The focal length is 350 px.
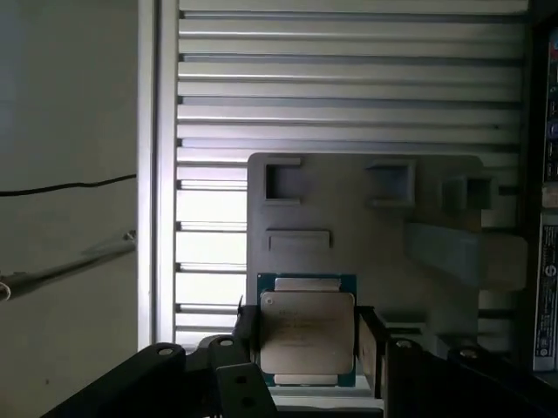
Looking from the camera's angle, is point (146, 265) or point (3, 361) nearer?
point (146, 265)

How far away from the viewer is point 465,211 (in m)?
0.318

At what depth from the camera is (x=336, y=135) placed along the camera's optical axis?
322mm

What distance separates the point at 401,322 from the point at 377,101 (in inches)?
8.22

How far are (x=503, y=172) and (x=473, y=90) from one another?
82 mm

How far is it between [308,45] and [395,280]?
0.767ft

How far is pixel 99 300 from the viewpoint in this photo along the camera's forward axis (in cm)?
117.3

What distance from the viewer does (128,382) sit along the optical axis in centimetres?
8.8

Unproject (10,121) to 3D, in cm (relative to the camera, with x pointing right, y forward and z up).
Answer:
(-90.9, 114.8, 31.0)

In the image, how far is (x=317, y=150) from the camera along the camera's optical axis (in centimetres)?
32.3

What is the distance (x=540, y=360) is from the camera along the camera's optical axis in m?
0.308

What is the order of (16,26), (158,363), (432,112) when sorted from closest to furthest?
(158,363) < (432,112) < (16,26)

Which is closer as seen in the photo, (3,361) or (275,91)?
(275,91)

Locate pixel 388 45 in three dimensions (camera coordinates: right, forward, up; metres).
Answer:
(0.101, 0.318, 0.156)

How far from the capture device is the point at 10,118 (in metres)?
1.148

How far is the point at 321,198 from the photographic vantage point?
1.043 ft

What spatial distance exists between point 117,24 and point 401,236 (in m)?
1.225
